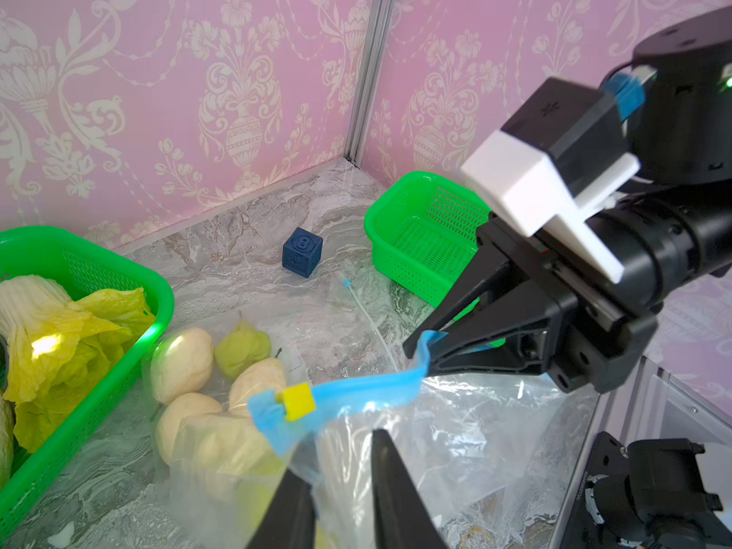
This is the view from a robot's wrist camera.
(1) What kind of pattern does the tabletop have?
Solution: The tabletop has a grey, marble-like pattern with veins.
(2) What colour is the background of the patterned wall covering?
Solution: The wall covering has a pink background.
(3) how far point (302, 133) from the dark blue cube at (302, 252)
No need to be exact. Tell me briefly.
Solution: It's about 0.32m.
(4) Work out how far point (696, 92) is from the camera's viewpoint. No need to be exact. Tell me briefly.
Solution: About 0.14m.
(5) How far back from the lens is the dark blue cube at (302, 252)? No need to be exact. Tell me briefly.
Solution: Maybe 0.52m.
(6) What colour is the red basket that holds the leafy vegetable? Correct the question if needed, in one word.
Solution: Green
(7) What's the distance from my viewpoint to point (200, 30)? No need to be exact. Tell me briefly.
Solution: Roughly 0.42m from the viewpoint.
